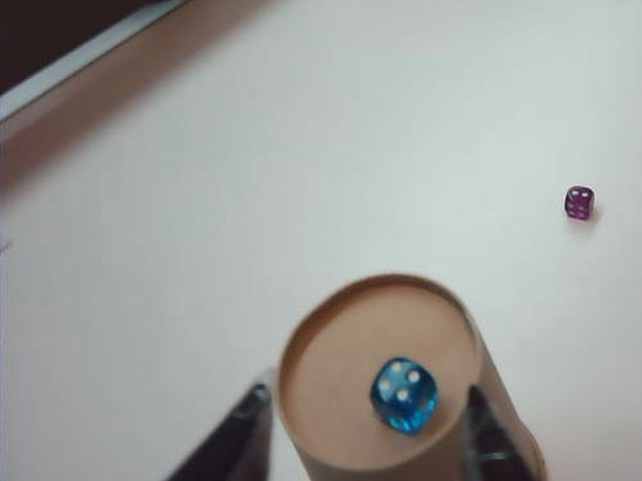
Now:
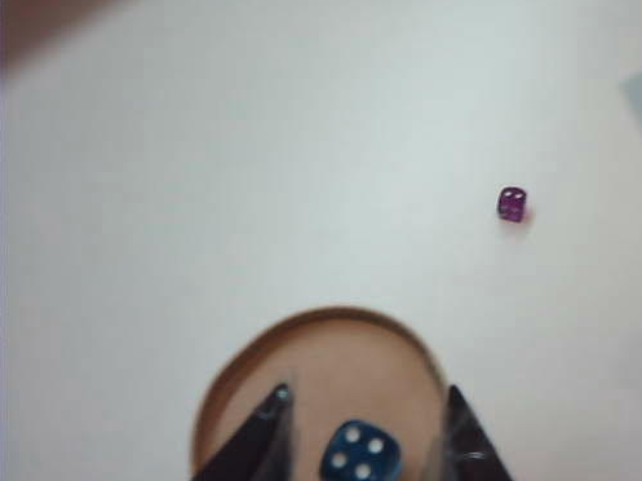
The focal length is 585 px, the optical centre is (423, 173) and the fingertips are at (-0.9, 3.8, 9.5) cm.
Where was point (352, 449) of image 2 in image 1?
[395, 378]
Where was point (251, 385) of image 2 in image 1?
[325, 334]
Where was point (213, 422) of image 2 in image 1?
[295, 361]
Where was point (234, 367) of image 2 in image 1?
[312, 319]
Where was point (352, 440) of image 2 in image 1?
[395, 371]
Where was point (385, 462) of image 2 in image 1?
[421, 389]
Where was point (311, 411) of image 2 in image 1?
[370, 356]
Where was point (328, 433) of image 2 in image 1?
[378, 368]
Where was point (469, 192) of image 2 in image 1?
[539, 191]
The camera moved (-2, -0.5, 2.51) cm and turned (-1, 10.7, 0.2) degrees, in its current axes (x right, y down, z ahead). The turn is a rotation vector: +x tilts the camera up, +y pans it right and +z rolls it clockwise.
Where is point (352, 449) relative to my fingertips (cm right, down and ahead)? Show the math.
In image 1: (395, 378)
Lens distortion: small
Without the rotation = (395, 378) rotated by (1, -10.7, -0.2) degrees = (284, 372)
Shift in y = 372 - 449 = -77 px
Pixels from centre = 372 - 173 = 199 px
Depth = (focal length * move down - pixels from centre * move ahead) / shift = (585 * (-0.5) - 199 * 2.51) / (-77) = (-292.5 - 499.49) / (-77) = -791.99 / (-77) = 10.3 cm
Right of the camera = (x - centre x) * depth / focal length = (352 - 423) * 10.3 / 585 = -1.3 cm
Down from the camera = (y - centre y) * depth / focal length = (449 - 173) * 10.3 / 585 = 4.9 cm
From the fingertips = (right, down, depth) - fingertips = (-1.3, 4.9, 10.3) - (-0.9, 3.8, 9.5) = (-0.4, 1.1, 0.8) cm
Would the fingertips close on that exact spot? maybe
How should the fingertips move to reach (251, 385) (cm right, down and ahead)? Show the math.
In image 1: (325, 334)
Lens distortion: small
Without the rotation = (325, 334) rotated by (1, -10.7, -0.2) degrees = (209, 331)
Shift in y = 331 - 385 = -54 px
Pixels from centre = 331 - 173 = 158 px
Depth = (focal length * move down - pixels from centre * move ahead) / shift = (585 * (-0.5) - 158 * 2.51) / (-54) = (-292.5 - 396.58) / (-54) = -689.08 / (-54) = 12.8 cm
Right of the camera = (x - centre x) * depth / focal length = (251 - 423) * 12.8 / 585 = -3.8 cm
Down from the camera = (y - centre y) * depth / focal length = (385 - 173) * 12.8 / 585 = 4.6 cm
From the fingertips = (right, down, depth) - fingertips = (-3.8, 4.6, 12.8) - (-0.9, 3.8, 9.5) = (-2.9, 0.8, 3.3) cm
Would the fingertips close on that exact spot? no
